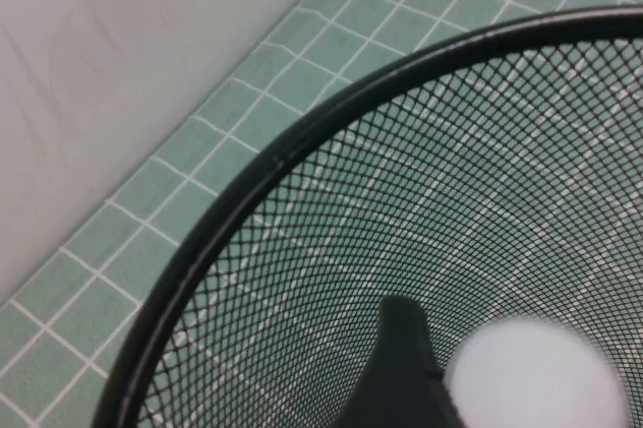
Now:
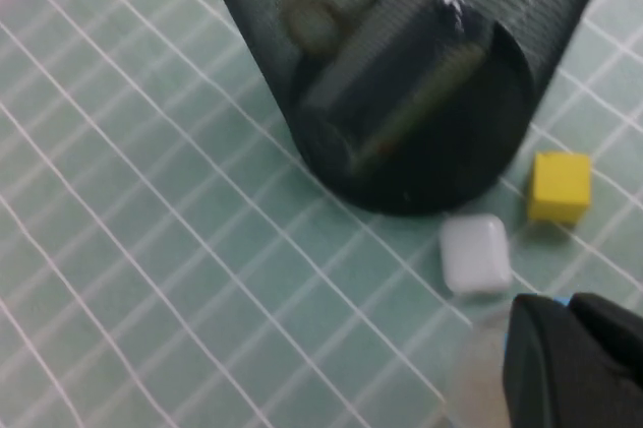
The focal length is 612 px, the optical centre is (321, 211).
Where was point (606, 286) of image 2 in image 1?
out of view
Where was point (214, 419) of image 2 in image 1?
out of view
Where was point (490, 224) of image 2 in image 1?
out of view
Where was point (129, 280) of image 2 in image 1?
out of view
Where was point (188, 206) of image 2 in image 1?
out of view
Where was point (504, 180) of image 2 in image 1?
out of view
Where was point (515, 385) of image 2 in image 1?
on the gripper
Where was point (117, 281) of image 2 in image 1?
out of view
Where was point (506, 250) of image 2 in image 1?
out of view
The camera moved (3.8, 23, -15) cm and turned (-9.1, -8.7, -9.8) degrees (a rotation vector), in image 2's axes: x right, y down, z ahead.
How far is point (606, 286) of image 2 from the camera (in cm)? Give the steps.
Match in image 1: out of view, so can't triangulate
Estimated depth: about 40.4 cm
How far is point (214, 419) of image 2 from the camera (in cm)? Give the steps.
Match in image 1: out of view, so can't triangulate
Estimated depth: about 41.6 cm
